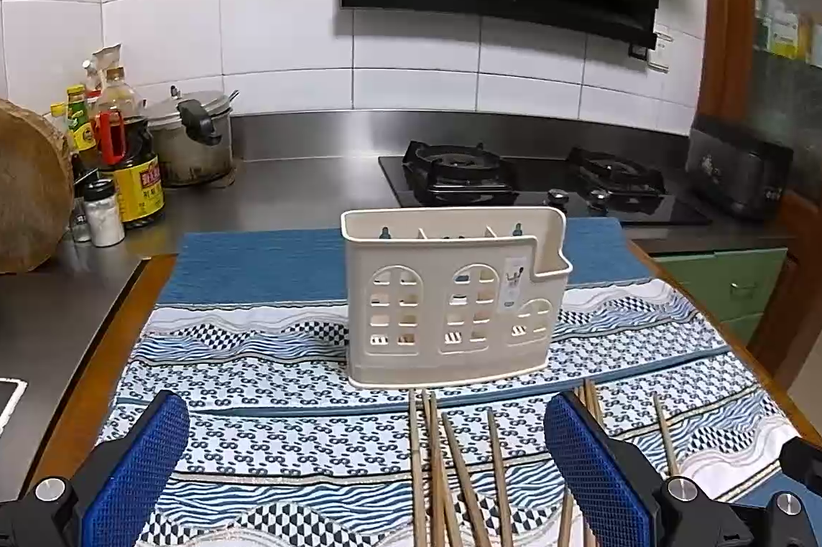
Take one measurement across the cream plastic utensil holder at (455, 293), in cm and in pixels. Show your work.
True span ≈ 15.5 cm
Opposite edges: (454, 207), (462, 383)
Span in the image = sqrt((462 - 454)^2 + (383 - 207)^2) = 176 px
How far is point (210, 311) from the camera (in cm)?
47.7
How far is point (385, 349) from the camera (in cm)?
36.3
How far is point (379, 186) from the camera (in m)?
0.91
